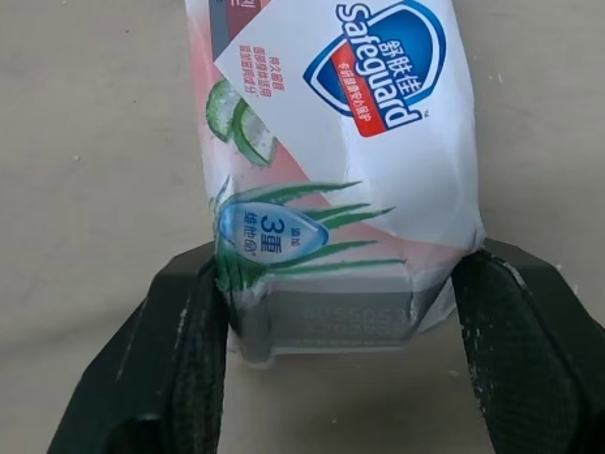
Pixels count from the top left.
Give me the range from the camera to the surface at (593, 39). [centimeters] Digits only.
13.7
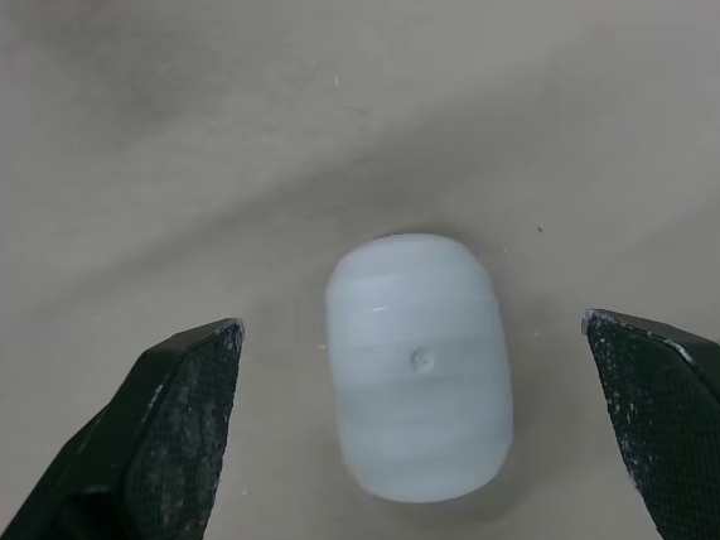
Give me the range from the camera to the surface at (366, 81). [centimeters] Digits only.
14.1
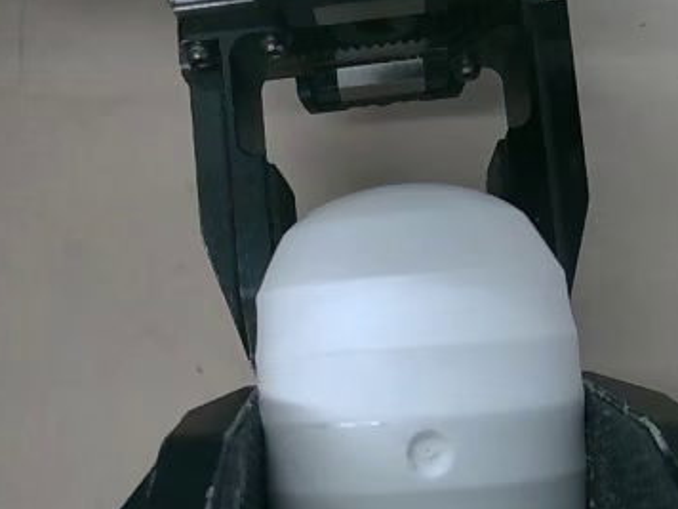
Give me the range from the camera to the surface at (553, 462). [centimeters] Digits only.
8.6
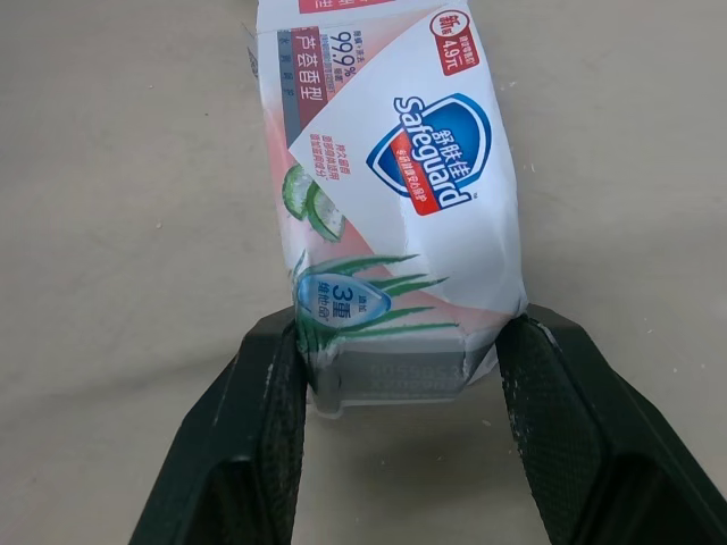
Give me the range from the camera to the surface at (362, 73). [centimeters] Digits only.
10.5
